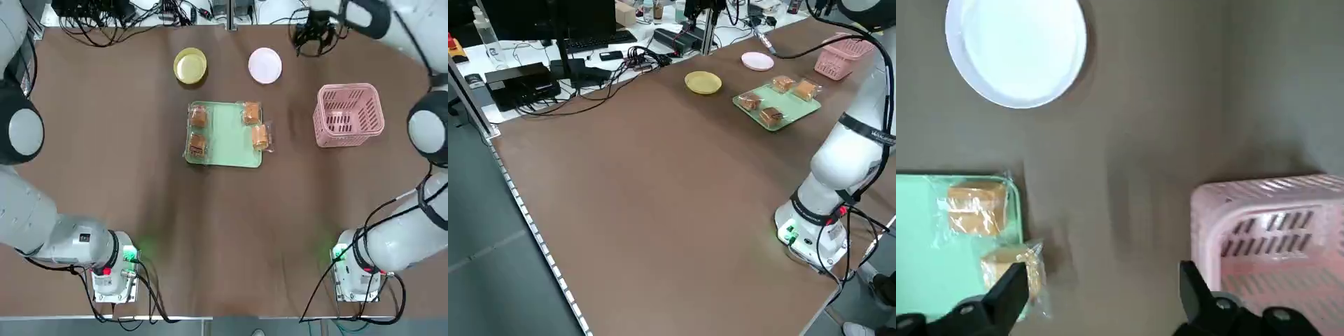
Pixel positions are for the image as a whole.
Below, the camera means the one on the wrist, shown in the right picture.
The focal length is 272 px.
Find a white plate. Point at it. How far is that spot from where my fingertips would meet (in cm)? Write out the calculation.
Where the fingertips would meet: at (1106, 264), depth ≈ 15.6 cm
White plate: at (1016, 49), depth ≈ 37.6 cm
Ahead = object depth - fingertip depth = 37.6 - 15.6 = 22.0 cm
Right of the fingertips ≈ -13.7 cm
Down from the fingertips ≈ -22.2 cm
Distance = sqrt(ahead^2 + right^2 + down^2) = sqrt(22.0^2 + (-13.7)^2 + (-22.2)^2) = 34.1 cm
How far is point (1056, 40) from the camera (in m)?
0.372
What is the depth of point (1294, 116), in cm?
39.9
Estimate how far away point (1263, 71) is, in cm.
38.4
